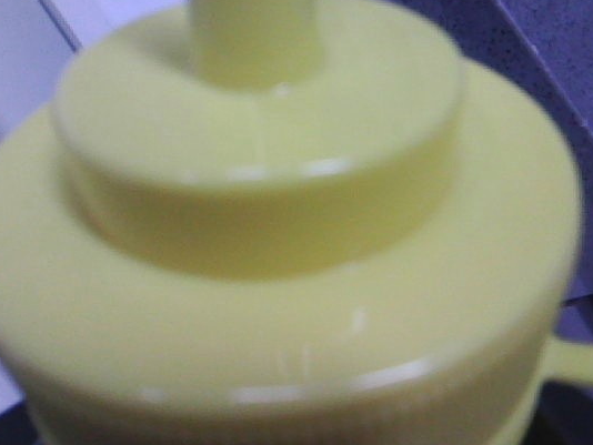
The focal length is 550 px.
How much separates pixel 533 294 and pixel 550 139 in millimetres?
26

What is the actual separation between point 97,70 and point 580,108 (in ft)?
0.787

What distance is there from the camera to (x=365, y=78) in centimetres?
6.3

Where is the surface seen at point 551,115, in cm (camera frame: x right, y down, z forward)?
(12.0, -5.0, 25.7)

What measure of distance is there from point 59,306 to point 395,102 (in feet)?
0.133

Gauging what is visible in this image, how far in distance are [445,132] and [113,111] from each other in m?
0.037

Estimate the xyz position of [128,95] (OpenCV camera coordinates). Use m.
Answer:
(-0.019, -0.014, 0.061)

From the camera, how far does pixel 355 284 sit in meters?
0.057

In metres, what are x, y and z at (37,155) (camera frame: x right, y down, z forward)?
(-0.032, -0.008, 0.067)

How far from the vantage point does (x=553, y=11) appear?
0.268m

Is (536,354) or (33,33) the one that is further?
(33,33)

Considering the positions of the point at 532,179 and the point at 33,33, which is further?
the point at 33,33

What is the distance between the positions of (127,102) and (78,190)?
0.011 meters

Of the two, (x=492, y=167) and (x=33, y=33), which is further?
(x=33, y=33)

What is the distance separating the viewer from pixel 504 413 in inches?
2.42

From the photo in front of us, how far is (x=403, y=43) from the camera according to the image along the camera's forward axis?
69 millimetres

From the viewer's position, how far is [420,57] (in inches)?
2.67

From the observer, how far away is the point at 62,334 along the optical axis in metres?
0.052

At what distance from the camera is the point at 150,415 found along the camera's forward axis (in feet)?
0.162

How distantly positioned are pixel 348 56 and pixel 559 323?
0.984 ft

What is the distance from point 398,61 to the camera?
0.066 m
